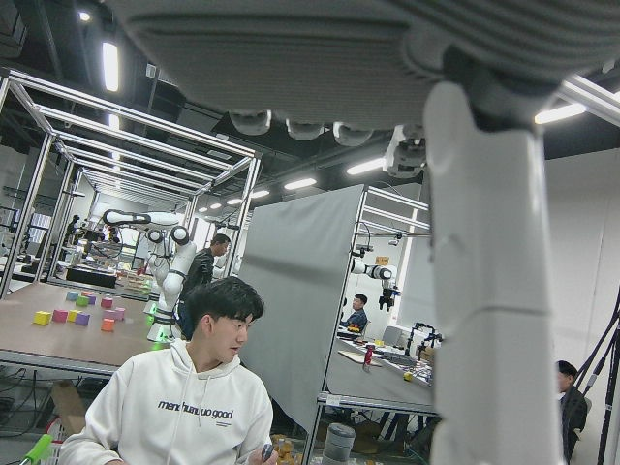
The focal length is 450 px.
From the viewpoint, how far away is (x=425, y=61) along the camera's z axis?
0.326 feet

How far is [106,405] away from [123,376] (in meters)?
0.09

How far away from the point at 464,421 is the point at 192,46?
0.13 metres

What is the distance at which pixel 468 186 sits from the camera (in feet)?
0.40

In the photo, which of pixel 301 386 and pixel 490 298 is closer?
pixel 490 298

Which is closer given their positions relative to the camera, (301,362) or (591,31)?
(591,31)

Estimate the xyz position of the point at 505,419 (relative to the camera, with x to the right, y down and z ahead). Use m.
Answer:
(0.057, 0.055, 0.131)

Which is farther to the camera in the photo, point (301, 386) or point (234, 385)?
point (301, 386)

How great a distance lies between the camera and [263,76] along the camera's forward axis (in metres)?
0.11

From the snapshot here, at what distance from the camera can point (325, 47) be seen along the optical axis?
9.6cm

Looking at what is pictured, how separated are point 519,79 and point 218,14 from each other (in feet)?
0.21

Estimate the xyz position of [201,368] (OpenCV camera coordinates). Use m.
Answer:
(-0.360, 0.450, 1.458)

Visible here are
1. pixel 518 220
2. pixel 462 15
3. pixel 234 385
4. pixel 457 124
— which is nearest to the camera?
pixel 462 15

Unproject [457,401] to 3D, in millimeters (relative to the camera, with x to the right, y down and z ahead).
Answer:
(46, 54, 141)

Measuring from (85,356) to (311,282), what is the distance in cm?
134.3

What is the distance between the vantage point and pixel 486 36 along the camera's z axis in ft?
0.28

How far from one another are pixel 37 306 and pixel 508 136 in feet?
11.24

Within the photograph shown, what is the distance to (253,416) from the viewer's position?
1444 millimetres

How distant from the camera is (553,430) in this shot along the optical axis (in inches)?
5.19

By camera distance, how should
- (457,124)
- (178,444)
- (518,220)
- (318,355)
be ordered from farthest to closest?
1. (318,355)
2. (178,444)
3. (518,220)
4. (457,124)

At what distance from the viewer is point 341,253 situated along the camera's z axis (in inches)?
103.12

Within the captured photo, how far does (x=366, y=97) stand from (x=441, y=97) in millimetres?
19

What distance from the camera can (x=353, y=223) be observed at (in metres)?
2.58
